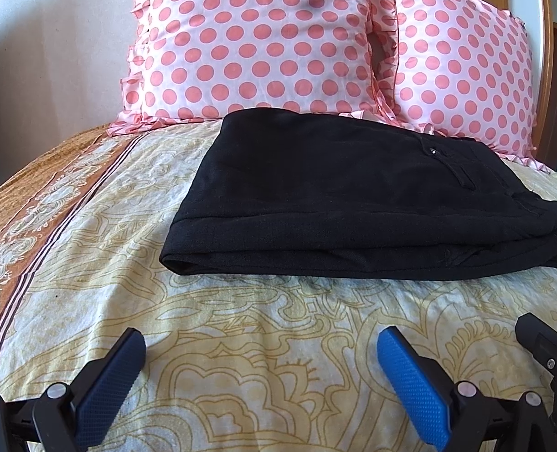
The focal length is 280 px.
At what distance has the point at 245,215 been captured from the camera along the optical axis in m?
0.146

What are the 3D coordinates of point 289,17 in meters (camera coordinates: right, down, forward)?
(0.023, -0.347, 0.367)

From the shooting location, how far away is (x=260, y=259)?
13.5 centimetres

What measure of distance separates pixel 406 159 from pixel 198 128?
29.1 centimetres

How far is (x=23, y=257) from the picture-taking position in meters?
0.147

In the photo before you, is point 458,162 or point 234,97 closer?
point 458,162

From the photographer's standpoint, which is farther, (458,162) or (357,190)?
(458,162)

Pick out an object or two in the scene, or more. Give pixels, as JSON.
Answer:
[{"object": "brown ornamented band", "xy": [12, 256]}]

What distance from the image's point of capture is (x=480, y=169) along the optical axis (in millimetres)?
224

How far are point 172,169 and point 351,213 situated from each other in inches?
7.52

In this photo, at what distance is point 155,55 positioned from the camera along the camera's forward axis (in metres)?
0.380

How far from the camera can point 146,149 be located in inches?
12.45

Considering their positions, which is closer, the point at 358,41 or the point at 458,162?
the point at 458,162

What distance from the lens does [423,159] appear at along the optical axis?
224mm

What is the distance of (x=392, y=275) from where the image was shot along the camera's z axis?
0.134 meters

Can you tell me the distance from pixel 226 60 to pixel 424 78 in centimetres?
34.8

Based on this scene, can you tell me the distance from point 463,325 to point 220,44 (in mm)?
472

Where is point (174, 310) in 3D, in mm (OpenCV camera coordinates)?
(-49, 39, 122)
